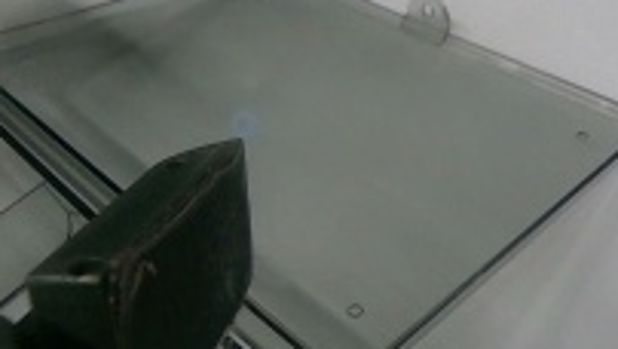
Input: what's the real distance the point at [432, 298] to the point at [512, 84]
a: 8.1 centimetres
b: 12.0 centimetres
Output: a
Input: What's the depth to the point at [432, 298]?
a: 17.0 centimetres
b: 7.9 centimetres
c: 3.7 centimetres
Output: a
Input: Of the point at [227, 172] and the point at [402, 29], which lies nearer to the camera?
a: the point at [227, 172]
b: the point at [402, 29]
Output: a
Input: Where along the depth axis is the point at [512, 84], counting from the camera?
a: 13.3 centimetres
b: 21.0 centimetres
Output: b
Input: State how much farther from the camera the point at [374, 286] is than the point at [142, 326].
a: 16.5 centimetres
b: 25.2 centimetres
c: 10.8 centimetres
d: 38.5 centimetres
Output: c
